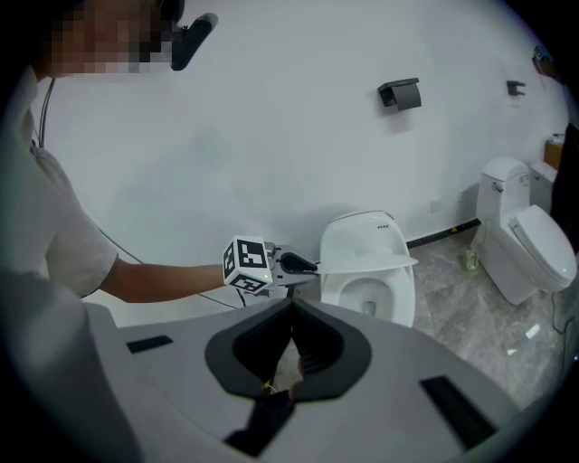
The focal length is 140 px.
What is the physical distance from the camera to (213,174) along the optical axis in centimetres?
81.5

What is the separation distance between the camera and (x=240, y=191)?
0.90 m

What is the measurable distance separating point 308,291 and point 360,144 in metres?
1.14

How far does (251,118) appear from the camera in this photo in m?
0.59

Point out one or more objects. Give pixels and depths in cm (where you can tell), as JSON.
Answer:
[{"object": "toilet lid", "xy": [369, 263]}, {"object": "toilet bowl", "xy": [367, 294], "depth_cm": 47.6}]

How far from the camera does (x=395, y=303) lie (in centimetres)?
39.4

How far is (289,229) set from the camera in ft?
3.39

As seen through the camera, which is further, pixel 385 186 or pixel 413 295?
pixel 385 186

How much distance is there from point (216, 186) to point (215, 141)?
0.30 meters

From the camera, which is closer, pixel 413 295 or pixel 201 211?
pixel 413 295

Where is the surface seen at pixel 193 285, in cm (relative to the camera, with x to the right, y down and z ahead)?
(-21.2, 11.4, 24.5)

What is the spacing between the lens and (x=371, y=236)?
572 millimetres

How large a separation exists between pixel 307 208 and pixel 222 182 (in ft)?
2.01

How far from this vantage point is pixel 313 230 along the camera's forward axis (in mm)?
992

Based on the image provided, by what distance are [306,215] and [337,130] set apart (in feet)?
1.80

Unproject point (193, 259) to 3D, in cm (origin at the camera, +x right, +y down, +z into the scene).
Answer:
(-46.3, 12.6, 55.3)

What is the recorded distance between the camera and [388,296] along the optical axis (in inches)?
16.83

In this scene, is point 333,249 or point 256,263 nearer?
point 256,263
